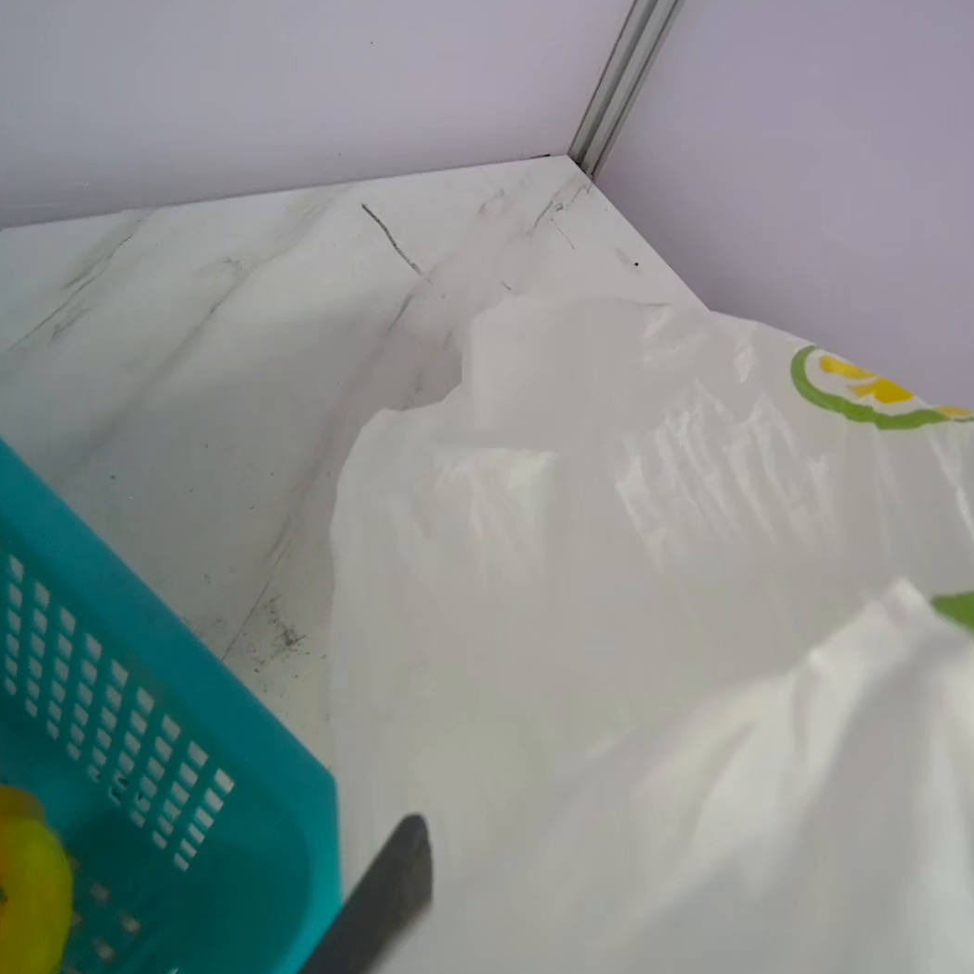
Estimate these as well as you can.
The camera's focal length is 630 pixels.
- The distance from the gripper fingertips to the teal lattice basket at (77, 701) is what?
- 18.7cm
